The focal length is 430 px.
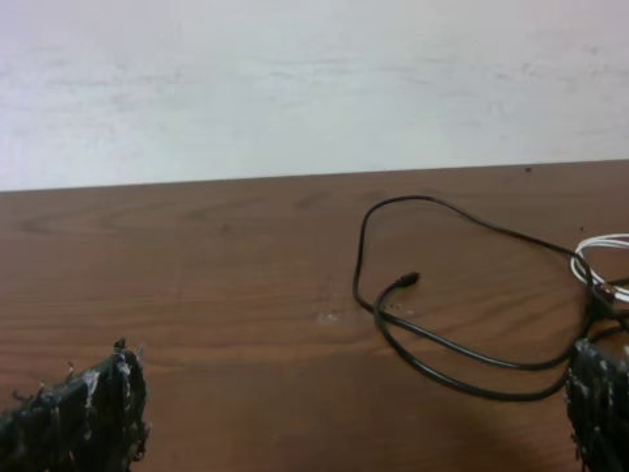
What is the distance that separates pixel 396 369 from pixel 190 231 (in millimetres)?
292

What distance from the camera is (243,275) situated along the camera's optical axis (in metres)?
0.414

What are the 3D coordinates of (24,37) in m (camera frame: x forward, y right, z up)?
(0.522, -0.338, 0.233)

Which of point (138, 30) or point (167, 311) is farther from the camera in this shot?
point (138, 30)

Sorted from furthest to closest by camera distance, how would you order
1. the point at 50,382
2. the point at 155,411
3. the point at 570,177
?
the point at 570,177
the point at 50,382
the point at 155,411

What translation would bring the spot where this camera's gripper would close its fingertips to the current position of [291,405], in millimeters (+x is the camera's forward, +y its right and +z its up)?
(190, -22, -78)

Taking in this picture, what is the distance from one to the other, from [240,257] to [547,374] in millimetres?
295

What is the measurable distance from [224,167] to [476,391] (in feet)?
1.475

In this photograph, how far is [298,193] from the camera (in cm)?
56.5

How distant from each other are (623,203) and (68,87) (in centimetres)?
70.5

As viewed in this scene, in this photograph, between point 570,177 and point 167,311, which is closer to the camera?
point 167,311

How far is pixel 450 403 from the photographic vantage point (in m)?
0.276

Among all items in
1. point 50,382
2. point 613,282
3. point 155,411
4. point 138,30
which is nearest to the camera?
point 155,411

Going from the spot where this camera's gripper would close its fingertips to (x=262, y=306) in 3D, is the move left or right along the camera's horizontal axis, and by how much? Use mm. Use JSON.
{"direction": "left", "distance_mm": 51}

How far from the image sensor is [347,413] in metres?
0.276

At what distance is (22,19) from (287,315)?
469 millimetres

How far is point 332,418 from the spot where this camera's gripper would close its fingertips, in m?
0.198

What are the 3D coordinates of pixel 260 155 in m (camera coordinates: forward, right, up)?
(0.601, -0.074, 0.112)

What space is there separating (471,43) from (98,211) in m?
0.517

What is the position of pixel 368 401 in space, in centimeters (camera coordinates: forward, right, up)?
(28.2, 3.7, -11.1)

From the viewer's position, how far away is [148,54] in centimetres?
53.2

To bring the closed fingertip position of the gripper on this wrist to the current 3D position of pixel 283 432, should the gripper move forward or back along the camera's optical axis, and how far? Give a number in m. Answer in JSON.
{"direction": "forward", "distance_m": 0.174}

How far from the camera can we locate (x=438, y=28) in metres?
0.523

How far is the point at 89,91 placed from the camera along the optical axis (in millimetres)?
553

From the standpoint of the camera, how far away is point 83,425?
0.079 meters

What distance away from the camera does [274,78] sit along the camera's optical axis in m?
0.550
